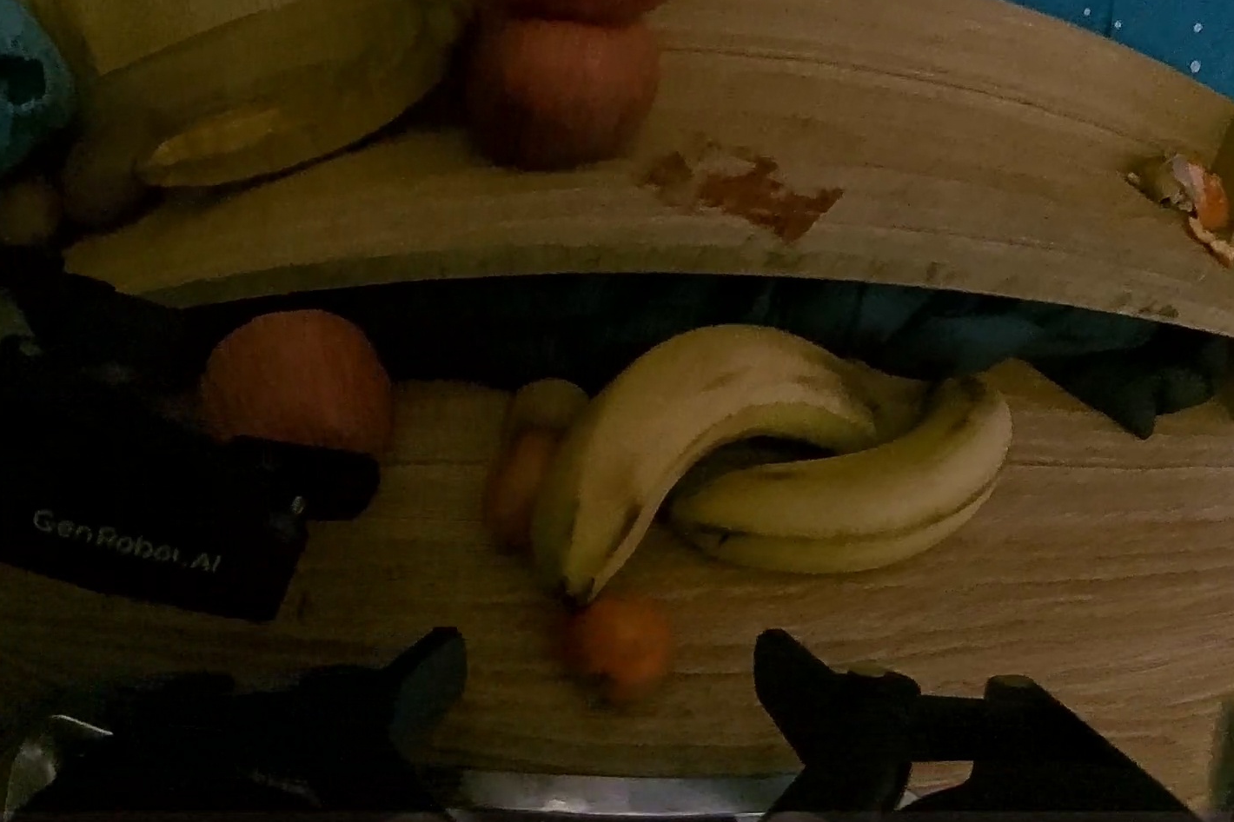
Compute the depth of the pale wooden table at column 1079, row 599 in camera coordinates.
approximately 18.0 centimeters
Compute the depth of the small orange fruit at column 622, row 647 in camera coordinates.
approximately 15.5 centimeters
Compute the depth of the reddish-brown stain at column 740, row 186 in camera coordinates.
approximately 19.6 centimeters
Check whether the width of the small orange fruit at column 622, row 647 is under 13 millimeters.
no
